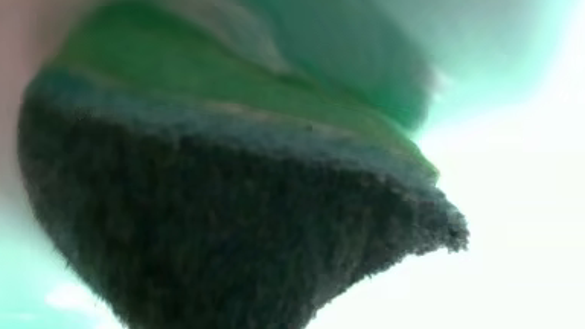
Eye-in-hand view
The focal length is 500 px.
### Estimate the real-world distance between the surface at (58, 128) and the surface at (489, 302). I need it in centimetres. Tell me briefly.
About 9.6 cm, straight-line.

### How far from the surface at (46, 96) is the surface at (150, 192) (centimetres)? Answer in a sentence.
It comes to 2.3 cm.

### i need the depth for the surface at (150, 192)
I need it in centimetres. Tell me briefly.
7.2 cm.

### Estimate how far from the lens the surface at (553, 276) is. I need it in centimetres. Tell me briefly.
About 11.5 cm from the camera.

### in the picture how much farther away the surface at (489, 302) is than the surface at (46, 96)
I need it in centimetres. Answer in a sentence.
It's 4.1 cm farther away.

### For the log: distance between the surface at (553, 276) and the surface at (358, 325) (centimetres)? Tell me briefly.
Just about 4.4 cm.

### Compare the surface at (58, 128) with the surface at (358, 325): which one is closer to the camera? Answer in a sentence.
It looks like the surface at (58, 128) is nearer.

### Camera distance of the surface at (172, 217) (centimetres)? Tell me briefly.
7.2 cm, roughly.

